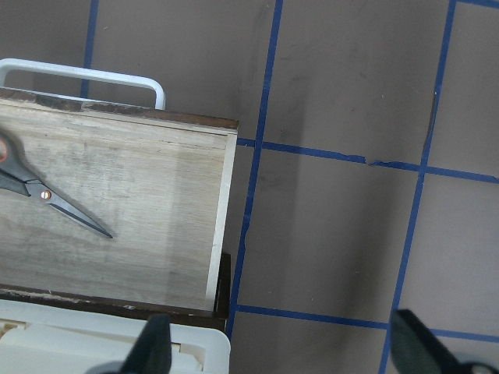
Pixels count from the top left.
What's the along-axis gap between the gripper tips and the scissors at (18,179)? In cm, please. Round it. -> 22 cm.
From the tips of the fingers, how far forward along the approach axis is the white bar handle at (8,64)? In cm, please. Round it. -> It's 20 cm.
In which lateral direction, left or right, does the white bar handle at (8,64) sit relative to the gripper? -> The answer is left.
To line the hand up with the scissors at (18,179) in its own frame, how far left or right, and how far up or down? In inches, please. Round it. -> To line the gripper up with the scissors at (18,179) in its own frame, it should move 10 in to the left and 2 in up.
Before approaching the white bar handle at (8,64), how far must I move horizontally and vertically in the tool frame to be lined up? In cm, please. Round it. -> Shift 25 cm to the left and 16 cm up.
